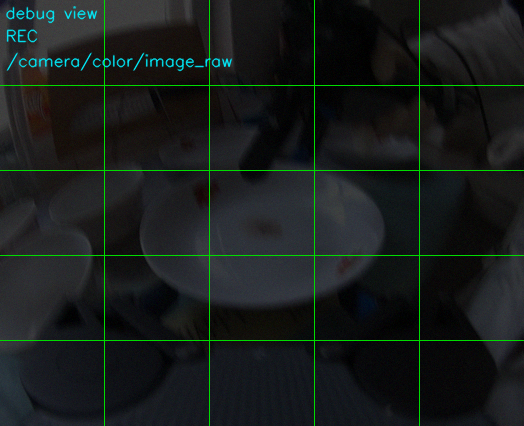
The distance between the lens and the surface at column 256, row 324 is 14.4 centimetres.
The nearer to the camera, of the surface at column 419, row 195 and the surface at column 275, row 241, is the surface at column 275, row 241.
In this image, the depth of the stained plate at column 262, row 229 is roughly 19.7 centimetres.
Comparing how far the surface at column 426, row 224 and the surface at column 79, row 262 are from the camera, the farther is the surface at column 426, row 224.
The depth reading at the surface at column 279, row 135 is 14.4 centimetres.
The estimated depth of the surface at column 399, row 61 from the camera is 15.5 centimetres.
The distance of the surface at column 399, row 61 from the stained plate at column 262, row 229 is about 19.7 centimetres.
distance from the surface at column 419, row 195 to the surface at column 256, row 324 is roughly 26.4 centimetres
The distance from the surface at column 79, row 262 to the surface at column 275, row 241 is 15.4 centimetres.
